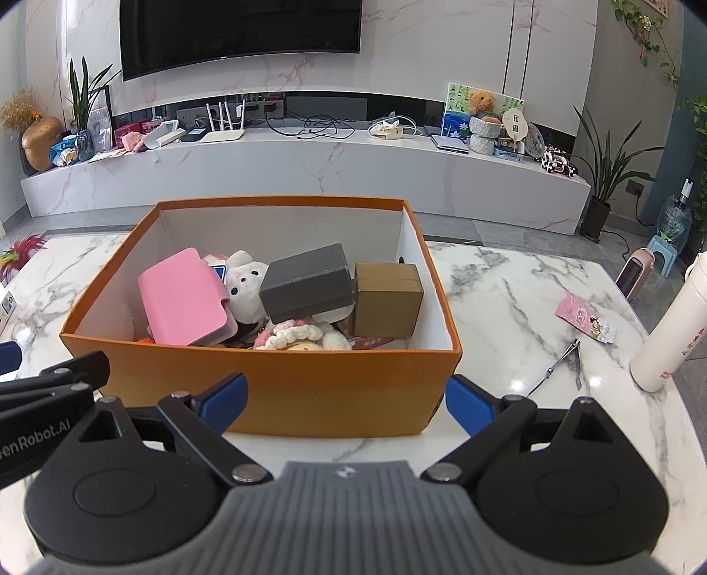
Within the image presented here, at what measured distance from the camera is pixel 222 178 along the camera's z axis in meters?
1.391

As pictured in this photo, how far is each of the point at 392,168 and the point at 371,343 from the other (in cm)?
119.5

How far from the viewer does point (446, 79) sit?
4.125 ft

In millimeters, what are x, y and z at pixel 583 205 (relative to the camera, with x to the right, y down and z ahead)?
(1221, -477, 1350)

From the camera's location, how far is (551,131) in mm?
1349

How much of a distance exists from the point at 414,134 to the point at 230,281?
1.422m

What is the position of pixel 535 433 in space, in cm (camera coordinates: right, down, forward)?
(5.5, 4.0, 8.1)

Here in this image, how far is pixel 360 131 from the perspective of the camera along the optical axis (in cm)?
141.1

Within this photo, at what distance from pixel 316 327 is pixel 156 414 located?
0.189 m

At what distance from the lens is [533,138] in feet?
4.405

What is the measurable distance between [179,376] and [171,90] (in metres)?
1.767

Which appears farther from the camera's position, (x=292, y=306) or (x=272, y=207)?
(x=272, y=207)

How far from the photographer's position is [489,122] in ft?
4.054

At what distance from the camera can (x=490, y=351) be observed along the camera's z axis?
0.349m

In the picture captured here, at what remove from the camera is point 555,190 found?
132.4 centimetres

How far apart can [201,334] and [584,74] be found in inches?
78.36

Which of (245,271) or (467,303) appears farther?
(467,303)

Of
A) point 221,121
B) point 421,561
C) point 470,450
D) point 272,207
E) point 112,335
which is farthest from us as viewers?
point 221,121

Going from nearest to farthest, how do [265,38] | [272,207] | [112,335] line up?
[112,335] < [272,207] < [265,38]

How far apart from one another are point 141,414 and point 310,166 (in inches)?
55.78

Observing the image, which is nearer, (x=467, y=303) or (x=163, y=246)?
(x=163, y=246)

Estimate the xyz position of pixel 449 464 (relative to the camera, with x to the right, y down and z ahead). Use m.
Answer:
(0.021, 0.034, 0.060)

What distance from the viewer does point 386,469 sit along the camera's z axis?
57 mm
